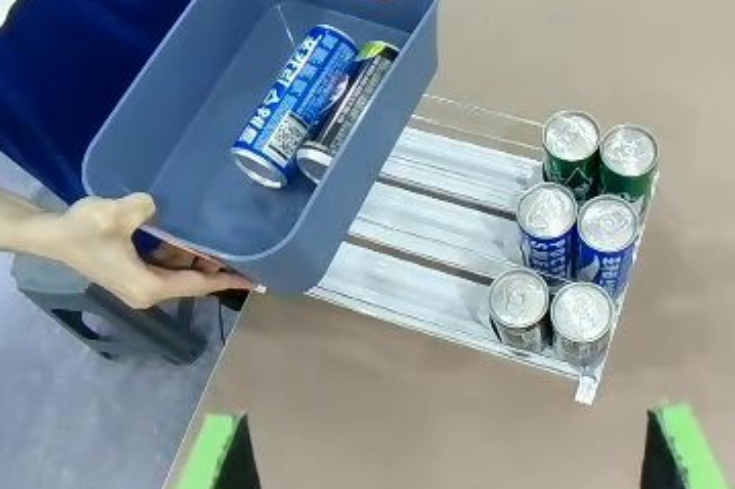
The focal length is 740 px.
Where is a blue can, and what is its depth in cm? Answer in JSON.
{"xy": [306, 91], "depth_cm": 56.0}
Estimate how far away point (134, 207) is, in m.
0.49
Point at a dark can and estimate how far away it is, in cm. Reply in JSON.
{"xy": [568, 131], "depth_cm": 64.7}
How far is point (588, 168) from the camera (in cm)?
64.9
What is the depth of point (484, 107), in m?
0.83
